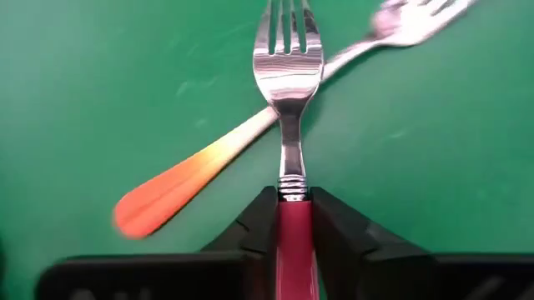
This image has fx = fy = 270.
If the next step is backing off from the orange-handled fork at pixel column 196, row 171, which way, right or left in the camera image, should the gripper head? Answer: Right
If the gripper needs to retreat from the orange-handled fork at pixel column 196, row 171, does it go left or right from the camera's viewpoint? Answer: Right
